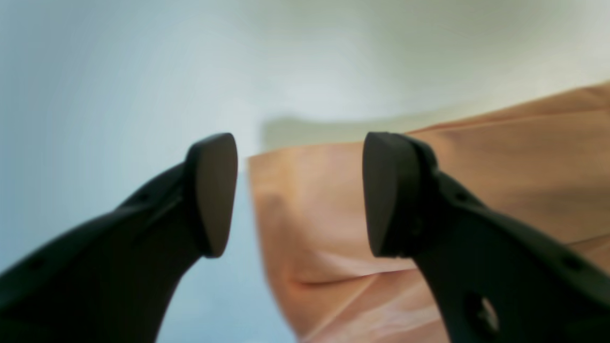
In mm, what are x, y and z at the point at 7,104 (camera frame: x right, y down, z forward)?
(-233, -52, 225)

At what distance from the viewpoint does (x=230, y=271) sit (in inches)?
7.38

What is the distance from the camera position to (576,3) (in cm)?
16.4

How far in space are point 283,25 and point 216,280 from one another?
0.17m

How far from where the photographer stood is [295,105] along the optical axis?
18.8 cm

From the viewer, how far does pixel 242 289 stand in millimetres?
185

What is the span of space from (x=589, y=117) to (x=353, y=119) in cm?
13.1

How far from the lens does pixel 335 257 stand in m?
0.17

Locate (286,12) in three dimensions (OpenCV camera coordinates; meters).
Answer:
(-0.013, -0.107, 0.194)

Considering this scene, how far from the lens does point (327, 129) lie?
18.3cm

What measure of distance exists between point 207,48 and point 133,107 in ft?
0.22

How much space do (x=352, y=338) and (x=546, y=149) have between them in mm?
155

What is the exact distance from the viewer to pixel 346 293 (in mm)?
173

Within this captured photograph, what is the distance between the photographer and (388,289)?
0.17 meters

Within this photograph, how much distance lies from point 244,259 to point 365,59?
0.15 meters

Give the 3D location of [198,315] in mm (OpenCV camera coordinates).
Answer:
(-69, 93, 188)

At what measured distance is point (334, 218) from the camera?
0.18 metres

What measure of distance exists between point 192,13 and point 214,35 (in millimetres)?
25
